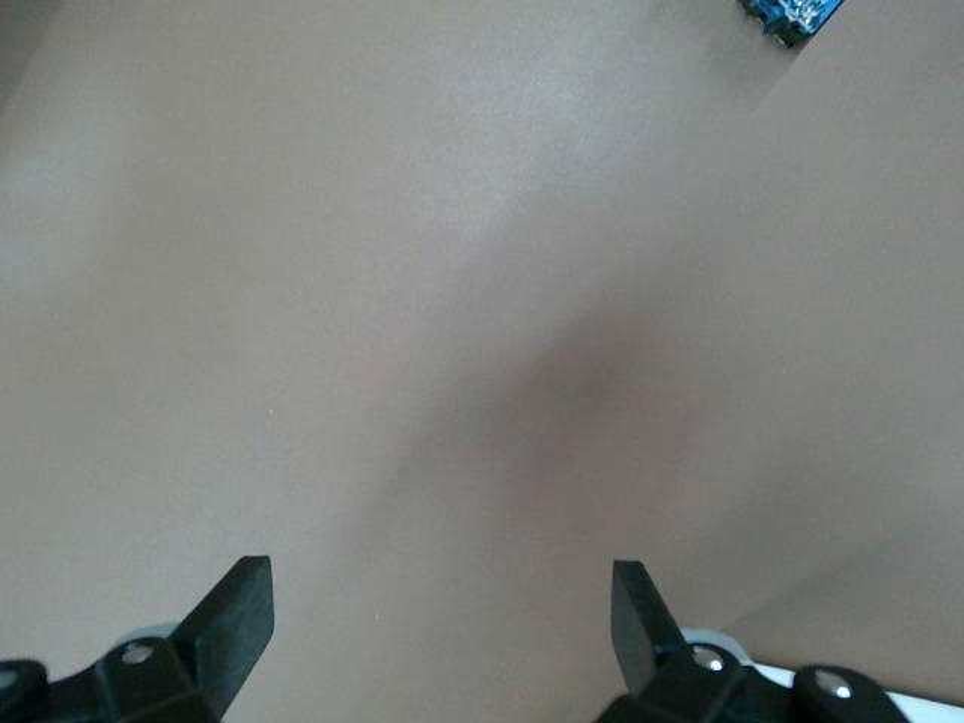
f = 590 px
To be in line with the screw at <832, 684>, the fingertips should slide 6.7 centimetres right.
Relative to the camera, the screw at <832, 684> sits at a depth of 9.5 centimetres.
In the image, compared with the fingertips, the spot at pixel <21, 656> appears lower.
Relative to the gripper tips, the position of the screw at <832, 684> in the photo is lower.
